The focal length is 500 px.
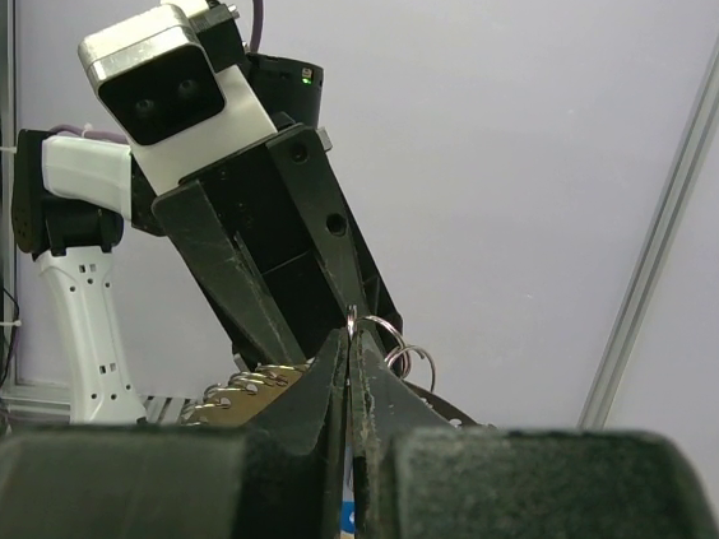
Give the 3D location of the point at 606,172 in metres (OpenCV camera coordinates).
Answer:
(0.402, -0.158, 0.815)

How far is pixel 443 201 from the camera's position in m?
0.799

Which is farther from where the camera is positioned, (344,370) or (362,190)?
(362,190)

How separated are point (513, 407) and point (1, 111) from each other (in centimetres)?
93.7

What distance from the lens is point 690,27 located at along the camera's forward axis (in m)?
0.764

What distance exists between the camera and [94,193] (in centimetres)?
42.8

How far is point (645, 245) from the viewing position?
33.68 inches

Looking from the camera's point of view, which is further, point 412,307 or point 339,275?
point 412,307

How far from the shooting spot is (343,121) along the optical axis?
0.748m

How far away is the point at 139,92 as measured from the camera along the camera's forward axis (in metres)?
0.181

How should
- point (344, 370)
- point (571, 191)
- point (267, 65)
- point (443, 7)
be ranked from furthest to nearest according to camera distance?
point (571, 191) > point (443, 7) > point (267, 65) > point (344, 370)

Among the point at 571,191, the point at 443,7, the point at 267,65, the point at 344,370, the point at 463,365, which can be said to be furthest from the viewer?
the point at 463,365

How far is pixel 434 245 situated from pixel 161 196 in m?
0.655

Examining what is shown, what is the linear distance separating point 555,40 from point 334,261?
2.342 ft

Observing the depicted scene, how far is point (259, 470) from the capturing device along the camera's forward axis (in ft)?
0.108

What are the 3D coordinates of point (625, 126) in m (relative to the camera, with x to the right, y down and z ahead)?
(0.424, -0.228, 0.798)

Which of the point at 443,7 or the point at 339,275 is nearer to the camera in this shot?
the point at 339,275

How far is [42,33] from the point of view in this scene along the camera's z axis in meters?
0.660

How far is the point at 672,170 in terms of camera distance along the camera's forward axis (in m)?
0.825

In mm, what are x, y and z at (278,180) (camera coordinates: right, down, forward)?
(-34, -37, 208)

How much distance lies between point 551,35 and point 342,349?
77.7 cm

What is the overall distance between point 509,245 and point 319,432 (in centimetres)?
80.1

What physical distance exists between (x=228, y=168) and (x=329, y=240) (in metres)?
0.051
